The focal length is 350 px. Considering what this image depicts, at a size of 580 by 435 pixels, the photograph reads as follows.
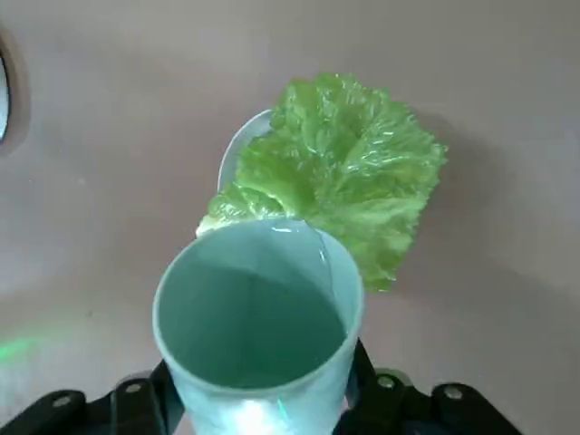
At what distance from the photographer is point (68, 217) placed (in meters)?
0.44

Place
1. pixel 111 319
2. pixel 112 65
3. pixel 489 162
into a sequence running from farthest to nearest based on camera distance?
pixel 111 319 > pixel 112 65 > pixel 489 162

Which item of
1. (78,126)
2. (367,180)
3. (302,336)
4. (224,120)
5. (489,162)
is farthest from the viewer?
(78,126)

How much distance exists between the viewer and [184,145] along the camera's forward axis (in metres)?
0.33

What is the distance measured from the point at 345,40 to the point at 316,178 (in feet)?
0.35

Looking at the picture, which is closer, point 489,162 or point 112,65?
point 489,162

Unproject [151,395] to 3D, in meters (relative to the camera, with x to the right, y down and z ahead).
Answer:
(-0.039, 0.050, 0.098)

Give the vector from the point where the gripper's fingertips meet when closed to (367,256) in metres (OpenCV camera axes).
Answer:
(0.049, -0.035, 0.033)

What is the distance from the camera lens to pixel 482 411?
8.9 cm

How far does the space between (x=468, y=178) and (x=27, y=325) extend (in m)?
0.64

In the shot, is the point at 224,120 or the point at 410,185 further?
the point at 224,120

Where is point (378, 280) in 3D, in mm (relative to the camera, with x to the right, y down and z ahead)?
(45, 32, 183)

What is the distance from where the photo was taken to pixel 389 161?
0.18m

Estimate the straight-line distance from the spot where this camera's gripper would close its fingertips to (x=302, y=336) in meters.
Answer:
0.01

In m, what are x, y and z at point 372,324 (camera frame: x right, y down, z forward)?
(0.061, 0.080, 0.263)

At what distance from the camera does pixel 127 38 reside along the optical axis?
342 millimetres

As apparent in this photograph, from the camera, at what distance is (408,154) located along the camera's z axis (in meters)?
0.17

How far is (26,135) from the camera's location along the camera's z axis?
0.46m

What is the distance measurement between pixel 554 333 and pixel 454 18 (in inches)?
7.78

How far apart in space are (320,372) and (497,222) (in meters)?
0.17

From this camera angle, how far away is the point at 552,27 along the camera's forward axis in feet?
0.61

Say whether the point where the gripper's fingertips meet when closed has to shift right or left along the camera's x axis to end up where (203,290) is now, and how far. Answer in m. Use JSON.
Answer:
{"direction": "left", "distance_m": 0.026}

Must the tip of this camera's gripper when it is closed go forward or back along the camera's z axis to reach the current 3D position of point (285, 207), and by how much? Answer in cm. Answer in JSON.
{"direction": "forward", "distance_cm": 5.8}

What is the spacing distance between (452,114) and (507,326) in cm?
13.7

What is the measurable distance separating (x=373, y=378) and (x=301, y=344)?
64 millimetres

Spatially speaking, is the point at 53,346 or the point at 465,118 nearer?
the point at 465,118

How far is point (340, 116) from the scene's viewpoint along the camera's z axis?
196mm
